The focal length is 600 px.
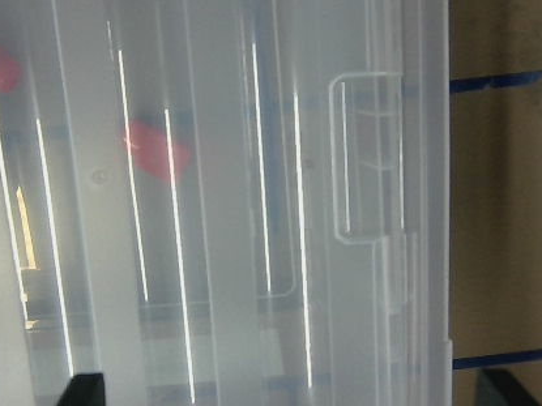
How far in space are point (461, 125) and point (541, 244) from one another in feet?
0.408

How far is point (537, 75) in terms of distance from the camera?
1.566 ft

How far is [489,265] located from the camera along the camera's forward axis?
51.6 cm

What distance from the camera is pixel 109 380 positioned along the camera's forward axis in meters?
0.345

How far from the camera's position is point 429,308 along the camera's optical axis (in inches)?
12.30

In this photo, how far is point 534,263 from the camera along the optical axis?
0.519 metres

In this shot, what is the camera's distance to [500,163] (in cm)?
49.4

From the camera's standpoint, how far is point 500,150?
491mm

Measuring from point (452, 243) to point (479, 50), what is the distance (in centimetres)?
15.8

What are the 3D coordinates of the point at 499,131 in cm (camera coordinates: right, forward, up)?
(18.2, 48.7, 5.8)

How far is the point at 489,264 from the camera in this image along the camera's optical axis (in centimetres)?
51.6

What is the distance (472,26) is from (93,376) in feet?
1.368

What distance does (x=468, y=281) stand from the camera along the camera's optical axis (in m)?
0.519

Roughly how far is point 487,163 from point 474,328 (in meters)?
0.143

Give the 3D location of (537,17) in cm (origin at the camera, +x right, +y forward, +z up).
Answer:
(20.6, 46.5, 14.3)

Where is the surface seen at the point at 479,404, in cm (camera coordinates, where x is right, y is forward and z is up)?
(5.0, 14.9, -4.8)
